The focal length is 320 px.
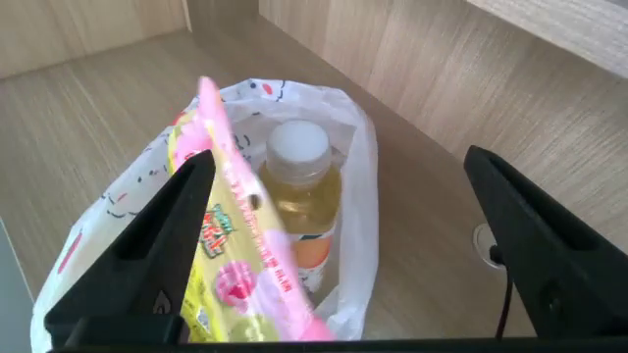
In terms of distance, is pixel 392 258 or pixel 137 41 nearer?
pixel 392 258

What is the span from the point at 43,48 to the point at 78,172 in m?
0.22

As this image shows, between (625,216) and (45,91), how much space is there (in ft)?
2.26

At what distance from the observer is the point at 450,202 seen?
0.42m

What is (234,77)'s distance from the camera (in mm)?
505

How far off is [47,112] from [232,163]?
365mm

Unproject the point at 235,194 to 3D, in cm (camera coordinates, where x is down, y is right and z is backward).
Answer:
(1.1, -4.6, -19.2)

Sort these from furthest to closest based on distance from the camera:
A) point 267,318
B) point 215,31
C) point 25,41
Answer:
1. point 215,31
2. point 25,41
3. point 267,318

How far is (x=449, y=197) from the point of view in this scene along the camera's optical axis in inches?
16.91

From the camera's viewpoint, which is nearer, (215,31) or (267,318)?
(267,318)

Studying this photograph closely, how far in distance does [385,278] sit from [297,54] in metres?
0.40

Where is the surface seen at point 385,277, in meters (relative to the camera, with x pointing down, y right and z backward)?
(0.107, 0.077, -0.341)

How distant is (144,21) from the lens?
19.64 inches

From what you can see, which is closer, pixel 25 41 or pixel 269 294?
pixel 269 294

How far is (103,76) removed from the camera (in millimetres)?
465

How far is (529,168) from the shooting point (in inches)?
13.86

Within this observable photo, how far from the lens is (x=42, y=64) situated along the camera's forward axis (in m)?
0.45

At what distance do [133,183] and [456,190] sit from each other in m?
0.39

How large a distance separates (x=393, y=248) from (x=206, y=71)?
388 mm

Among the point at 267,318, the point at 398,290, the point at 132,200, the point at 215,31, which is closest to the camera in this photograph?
the point at 267,318

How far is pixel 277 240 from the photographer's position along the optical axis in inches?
7.23

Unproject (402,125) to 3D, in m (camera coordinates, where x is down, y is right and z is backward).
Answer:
(-0.078, 0.135, -0.480)

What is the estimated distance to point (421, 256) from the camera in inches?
14.37
